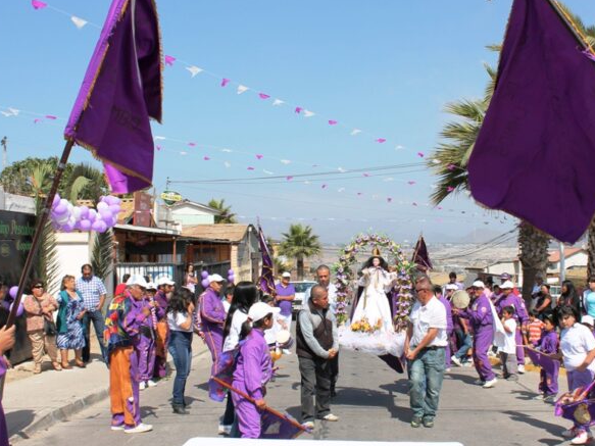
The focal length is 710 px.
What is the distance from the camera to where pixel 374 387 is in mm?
11976

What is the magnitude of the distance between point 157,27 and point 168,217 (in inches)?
1323

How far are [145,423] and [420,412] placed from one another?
3.45 metres

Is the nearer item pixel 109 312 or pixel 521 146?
pixel 521 146

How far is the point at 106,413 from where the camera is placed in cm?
977

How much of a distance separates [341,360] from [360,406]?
6.22 metres

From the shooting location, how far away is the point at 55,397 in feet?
33.9

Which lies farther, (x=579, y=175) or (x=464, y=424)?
(x=464, y=424)

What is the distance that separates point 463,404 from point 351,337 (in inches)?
75.7

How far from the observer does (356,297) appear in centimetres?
1139

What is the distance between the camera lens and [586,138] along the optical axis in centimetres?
539

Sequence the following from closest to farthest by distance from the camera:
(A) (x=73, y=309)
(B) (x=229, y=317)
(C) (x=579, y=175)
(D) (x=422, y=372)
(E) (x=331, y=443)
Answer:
(E) (x=331, y=443) → (C) (x=579, y=175) → (B) (x=229, y=317) → (D) (x=422, y=372) → (A) (x=73, y=309)

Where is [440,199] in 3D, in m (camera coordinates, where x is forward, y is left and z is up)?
(21.02, -4.26, 0.70)

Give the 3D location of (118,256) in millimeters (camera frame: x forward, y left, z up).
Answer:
(24173, 5996, -1134)

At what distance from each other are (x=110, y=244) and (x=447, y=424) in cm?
1294

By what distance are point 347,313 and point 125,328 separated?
417 centimetres

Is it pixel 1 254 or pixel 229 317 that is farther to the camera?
pixel 1 254

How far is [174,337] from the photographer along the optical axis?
996cm

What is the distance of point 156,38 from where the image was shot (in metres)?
6.62

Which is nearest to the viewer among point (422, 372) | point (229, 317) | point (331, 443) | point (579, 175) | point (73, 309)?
point (331, 443)

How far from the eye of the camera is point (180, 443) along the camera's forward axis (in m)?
7.86

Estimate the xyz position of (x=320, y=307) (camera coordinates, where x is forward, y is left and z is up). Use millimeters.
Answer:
(9062, -301, -1082)

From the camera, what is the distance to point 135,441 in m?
8.02
